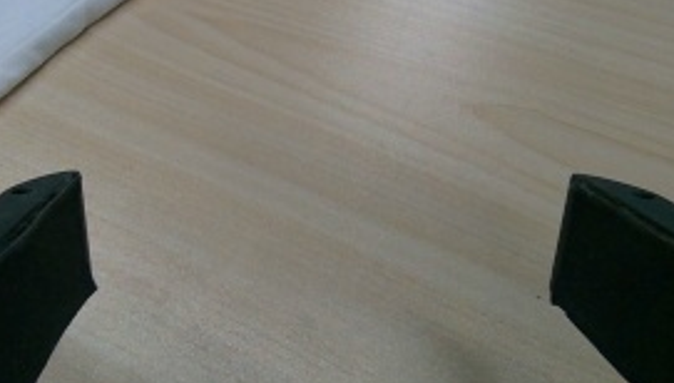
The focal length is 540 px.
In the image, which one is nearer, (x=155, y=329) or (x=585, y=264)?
(x=585, y=264)

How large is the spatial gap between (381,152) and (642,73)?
0.322 ft

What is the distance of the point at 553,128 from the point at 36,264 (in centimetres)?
14.8

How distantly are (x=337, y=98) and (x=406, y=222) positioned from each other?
1.86 inches

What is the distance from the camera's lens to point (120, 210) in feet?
0.438

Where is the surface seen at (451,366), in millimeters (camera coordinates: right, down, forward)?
(24, 37, 122)

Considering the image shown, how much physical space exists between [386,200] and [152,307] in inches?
2.56

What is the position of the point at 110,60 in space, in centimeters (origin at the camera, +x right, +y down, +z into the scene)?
(-7.3, -4.2, 16.5)

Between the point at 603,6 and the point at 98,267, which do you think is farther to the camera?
the point at 603,6

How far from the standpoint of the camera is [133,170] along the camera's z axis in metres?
0.141

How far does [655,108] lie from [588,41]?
3.4 centimetres

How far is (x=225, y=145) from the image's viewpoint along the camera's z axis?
0.150m

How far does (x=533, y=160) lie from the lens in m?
0.161

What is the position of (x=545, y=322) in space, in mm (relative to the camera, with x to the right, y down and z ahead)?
(47, 29, 131)

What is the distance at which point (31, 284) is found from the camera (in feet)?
0.219

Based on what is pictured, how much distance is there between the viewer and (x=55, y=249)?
73mm

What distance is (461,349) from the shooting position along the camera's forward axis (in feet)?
0.410

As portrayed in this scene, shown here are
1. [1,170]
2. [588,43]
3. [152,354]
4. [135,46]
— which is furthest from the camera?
[588,43]

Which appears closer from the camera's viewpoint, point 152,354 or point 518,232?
point 152,354

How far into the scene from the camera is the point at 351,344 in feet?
0.399

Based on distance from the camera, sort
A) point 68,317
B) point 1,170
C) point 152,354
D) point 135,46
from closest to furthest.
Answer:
point 68,317
point 152,354
point 1,170
point 135,46

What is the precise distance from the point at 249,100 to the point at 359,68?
0.126ft

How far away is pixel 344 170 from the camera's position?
5.92 inches
